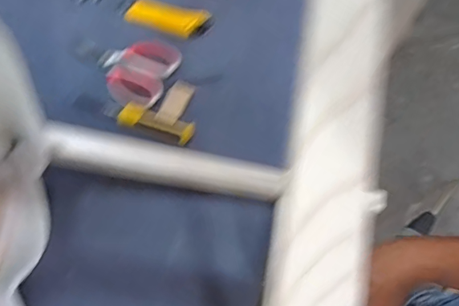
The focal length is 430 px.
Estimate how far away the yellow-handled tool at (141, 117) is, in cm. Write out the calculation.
Edges: (75, 98), (193, 137)
Physical size parallel to the image plane ≈ 19.7 cm
Size in the image = √((193 − 75)² + (137 − 98)²) = 124 px
Depth = focal length × physical size ÷ size in the image = 430 × 19.7 ÷ 124 = 68.3 cm
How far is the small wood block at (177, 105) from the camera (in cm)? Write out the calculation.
Edges: (186, 82), (165, 122)
Physical size parallel to the image plane ≈ 7.2 cm
Size in the image = √((186 − 165)² + (122 − 82)²) = 45 px
Depth = focal length × physical size ÷ size in the image = 430 × 7.2 ÷ 45 = 68.8 cm
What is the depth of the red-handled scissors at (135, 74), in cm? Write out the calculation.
Edges: (76, 54), (181, 54)
Physical size parallel to the image plane ≈ 17.4 cm
Size in the image = 181 − 76 = 105 px
Depth = focal length × physical size ÷ size in the image = 430 × 17.4 ÷ 105 = 71.3 cm
